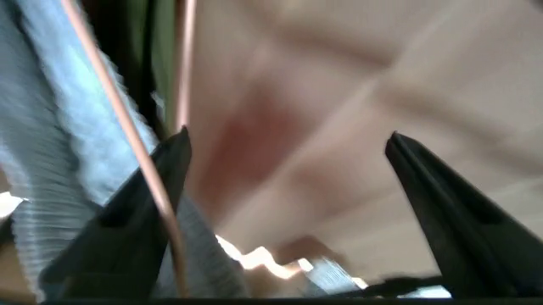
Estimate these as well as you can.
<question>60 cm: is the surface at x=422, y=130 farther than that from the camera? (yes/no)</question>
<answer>no</answer>
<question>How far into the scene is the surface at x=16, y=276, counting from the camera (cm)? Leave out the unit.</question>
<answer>79.4</answer>
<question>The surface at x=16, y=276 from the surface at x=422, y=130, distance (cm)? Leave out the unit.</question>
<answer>111.7</answer>
